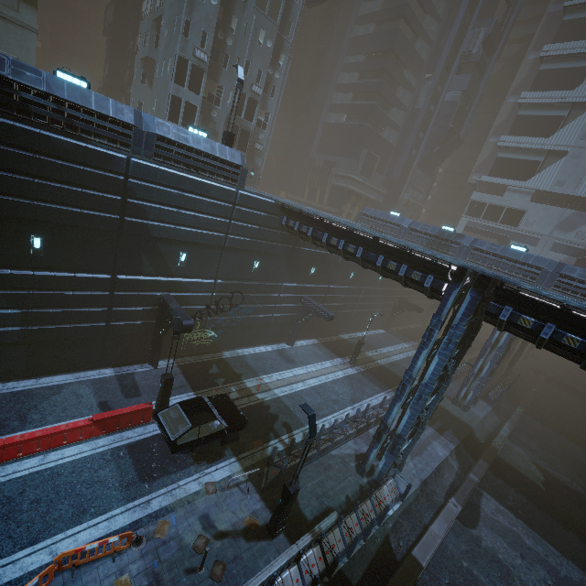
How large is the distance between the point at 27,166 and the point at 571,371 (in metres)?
71.9

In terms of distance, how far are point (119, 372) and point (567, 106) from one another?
61.0 m

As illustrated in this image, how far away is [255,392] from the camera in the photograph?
63.9 feet

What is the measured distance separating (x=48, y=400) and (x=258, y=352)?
13.6 meters

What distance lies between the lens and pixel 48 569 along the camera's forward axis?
8234 mm

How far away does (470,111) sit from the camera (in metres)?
47.3

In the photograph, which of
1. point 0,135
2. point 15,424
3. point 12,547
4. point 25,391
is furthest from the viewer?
point 25,391

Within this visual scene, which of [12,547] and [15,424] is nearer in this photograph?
[12,547]

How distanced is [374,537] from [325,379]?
445 inches

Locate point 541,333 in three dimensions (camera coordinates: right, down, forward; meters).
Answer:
(8.80, 1.44, 10.37)

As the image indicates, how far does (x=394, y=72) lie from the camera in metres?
41.8

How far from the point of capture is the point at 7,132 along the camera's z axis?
11.0 metres

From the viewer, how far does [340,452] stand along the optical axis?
16844 millimetres

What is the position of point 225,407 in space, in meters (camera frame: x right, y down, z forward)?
(-3.40, 5.80, 14.79)

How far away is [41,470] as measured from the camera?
1134 cm

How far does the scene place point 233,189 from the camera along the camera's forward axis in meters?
17.7

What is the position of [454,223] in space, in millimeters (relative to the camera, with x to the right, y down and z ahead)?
(34576, -14790, 62688)

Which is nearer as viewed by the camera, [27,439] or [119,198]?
[27,439]

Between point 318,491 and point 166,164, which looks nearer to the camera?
point 318,491

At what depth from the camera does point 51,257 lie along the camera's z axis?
535 inches

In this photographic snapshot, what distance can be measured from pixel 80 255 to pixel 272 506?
14692 mm

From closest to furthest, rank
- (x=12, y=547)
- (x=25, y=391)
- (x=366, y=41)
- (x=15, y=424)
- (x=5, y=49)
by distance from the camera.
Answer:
(x=12, y=547) < (x=15, y=424) < (x=25, y=391) < (x=5, y=49) < (x=366, y=41)

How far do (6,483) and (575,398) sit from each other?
2315 inches
